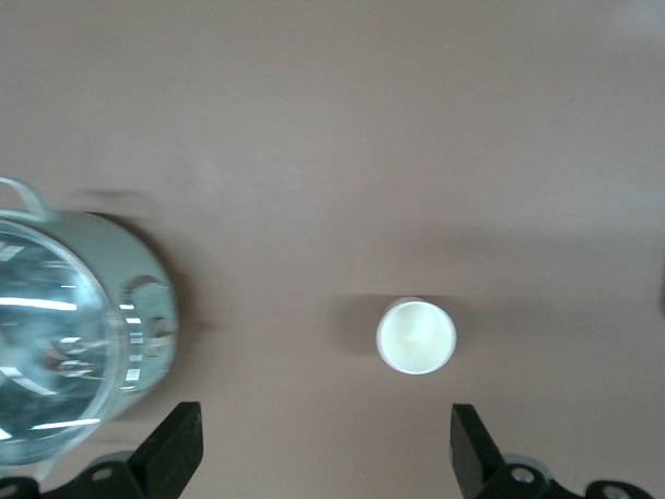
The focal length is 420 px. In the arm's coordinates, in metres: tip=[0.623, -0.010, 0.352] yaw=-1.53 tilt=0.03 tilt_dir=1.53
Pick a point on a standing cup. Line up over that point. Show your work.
Standing cup: at (415, 335)
Where the gripper would land: (354, 293)
Offset right in the picture ≈ 0.067 m
Offset up in the picture ≈ -0.039 m
Picture right, in the arm's axes = (cos(yaw), sin(yaw)) = (cos(-1.53), sin(-1.53)) = (0.041, -0.999)
Picture up, in the arm's axes = (-sin(yaw), cos(yaw)) = (0.999, 0.041)
Move = offset right × picture right + offset up × picture up = 0.067 × (0.041, -0.999) + (-0.039) × (0.999, 0.041) = (-0.036, -0.069) m
New position = tip + move = (0.623, -0.010) + (-0.036, -0.069) = (0.587, -0.079) m
Length of the move = √((-0.036)² + (-0.069)²) = 0.078 m
Lined up before moving (within 0.02 m)? 0.078 ≥ 0.02, so no
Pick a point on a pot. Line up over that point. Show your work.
Pot: at (76, 329)
Where the gripper would land: (354, 293)
Offset right in the picture ≈ -0.310 m
Offset up in the picture ≈ -0.028 m
Picture right, in the arm's axes = (cos(yaw), sin(yaw)) = (cos(-1.53), sin(-1.53)) = (0.041, -0.999)
Picture up, in the arm's axes = (-sin(yaw), cos(yaw)) = (0.999, 0.041)
Move = offset right × picture right + offset up × picture up = -0.310 × (0.041, -0.999) + (-0.028) × (0.999, 0.041) = (-0.041, 0.309) m
New position = tip + move = (0.623, -0.010) + (-0.041, 0.309) = (0.582, 0.299) m
Length of the move = √((-0.041)² + 0.309²) = 0.312 m
Lined up before moving (within 0.02 m)? 0.312 ≥ 0.02, so no
